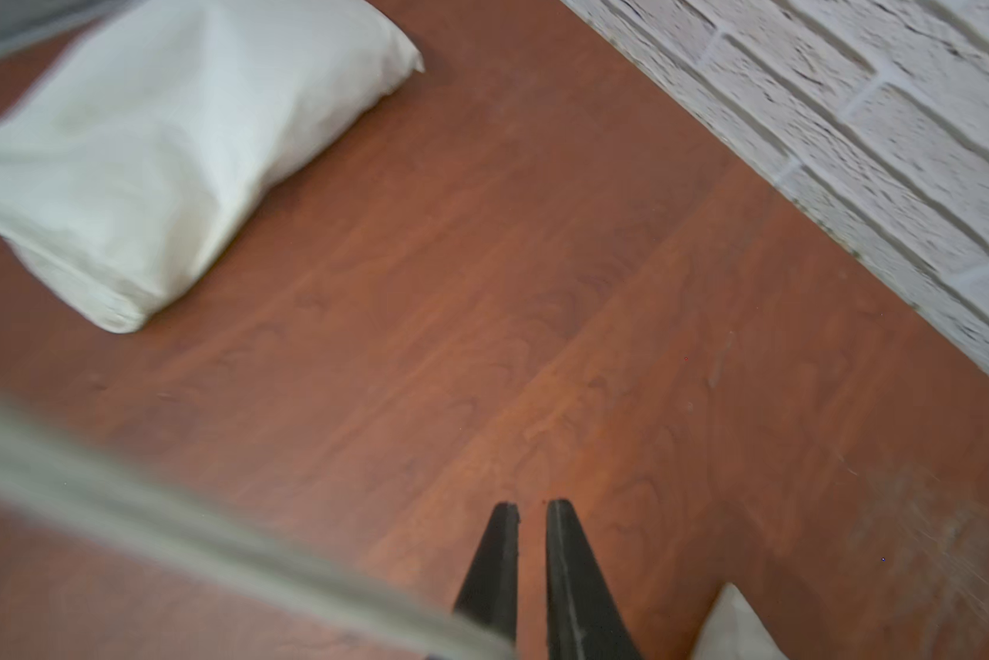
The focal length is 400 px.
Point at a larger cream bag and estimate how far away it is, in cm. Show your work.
Position in the image: (198, 97)
Edges: (99, 27), (260, 198)
Span in pixels = sqrt((260 - 99)^2 + (198 - 27)^2) = 235 px
True span ≈ 17.2 cm
Depth = focal length * true span / span in pixels = 400 * 17.2 / 235 = 29.3 cm
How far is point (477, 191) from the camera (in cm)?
36.3
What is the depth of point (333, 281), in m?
0.32
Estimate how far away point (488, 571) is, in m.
0.07
